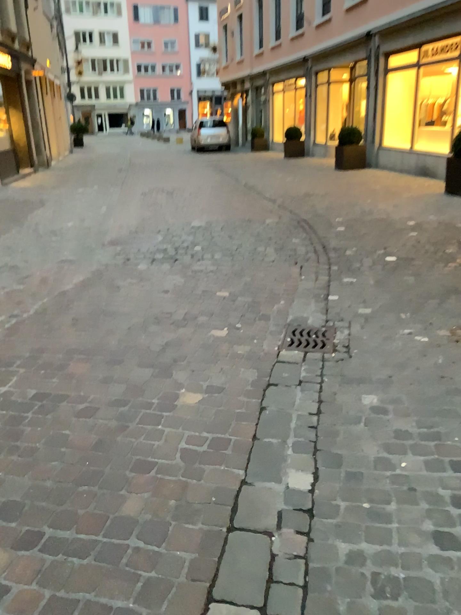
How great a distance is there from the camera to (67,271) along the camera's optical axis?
474 cm

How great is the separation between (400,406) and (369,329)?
101 cm

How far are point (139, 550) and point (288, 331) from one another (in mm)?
1975

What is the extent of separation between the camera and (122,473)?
6.54ft

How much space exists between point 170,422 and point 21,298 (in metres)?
2.41

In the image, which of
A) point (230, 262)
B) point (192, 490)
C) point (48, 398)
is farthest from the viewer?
point (230, 262)

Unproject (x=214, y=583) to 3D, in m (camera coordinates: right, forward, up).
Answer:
(-0.05, 1.53, -0.85)

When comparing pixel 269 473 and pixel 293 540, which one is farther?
pixel 269 473

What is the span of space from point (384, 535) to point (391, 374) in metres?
1.18

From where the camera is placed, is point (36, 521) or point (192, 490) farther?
point (192, 490)

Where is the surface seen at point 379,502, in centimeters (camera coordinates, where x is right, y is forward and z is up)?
(53, 181, -72)

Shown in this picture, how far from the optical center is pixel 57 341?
10.8ft

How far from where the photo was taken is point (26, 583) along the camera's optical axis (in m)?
1.51

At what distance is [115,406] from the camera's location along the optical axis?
2.48m

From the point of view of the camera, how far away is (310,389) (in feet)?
8.65

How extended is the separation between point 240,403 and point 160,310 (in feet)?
4.79

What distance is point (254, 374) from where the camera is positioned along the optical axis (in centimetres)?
278

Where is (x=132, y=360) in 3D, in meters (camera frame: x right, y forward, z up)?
(-0.57, 2.96, -0.35)

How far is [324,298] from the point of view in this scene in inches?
157

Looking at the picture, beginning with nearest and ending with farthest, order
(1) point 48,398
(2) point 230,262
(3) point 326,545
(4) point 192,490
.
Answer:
(3) point 326,545 → (4) point 192,490 → (1) point 48,398 → (2) point 230,262

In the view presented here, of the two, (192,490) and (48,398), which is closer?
(192,490)

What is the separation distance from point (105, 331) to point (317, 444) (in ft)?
5.74

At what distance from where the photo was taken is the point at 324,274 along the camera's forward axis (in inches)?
177
